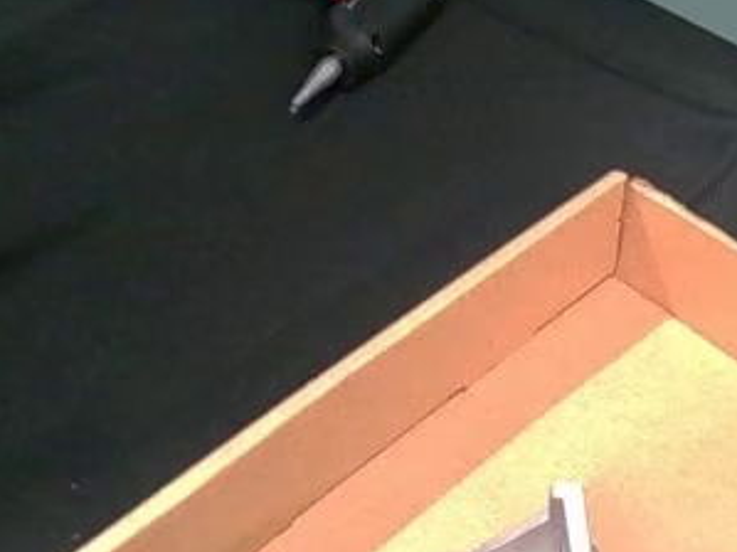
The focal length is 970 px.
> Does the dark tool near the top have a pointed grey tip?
Yes, it has a grey tip that narrows to a point.
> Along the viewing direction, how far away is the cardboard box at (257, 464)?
Approx. 23 cm
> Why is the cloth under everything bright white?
The cloth isn't white; it's black.
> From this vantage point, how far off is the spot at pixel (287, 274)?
Approx. 32 cm
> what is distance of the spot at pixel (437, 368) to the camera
Approx. 27 cm
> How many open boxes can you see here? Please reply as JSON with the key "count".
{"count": 1}
